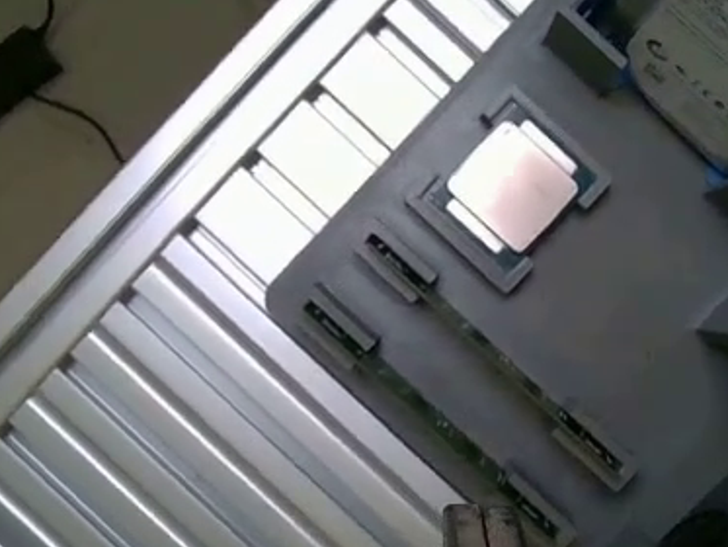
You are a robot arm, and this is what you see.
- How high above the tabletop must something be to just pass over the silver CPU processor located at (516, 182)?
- 2.3 centimetres.
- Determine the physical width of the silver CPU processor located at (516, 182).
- 4.9 centimetres.
